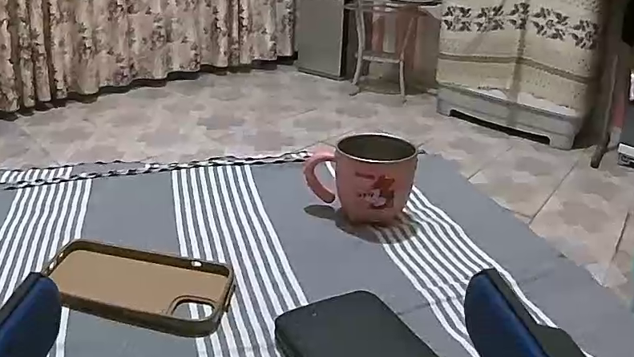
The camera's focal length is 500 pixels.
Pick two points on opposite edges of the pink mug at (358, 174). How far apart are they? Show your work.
Actual span ≈ 9.1 cm
Opposite edges: (346, 220), (370, 133)
Span in the image = √((370 - 346)² + (220 - 133)²) = 90 px
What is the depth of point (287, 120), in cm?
224.6
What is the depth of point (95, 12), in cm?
241.1
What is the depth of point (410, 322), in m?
0.33
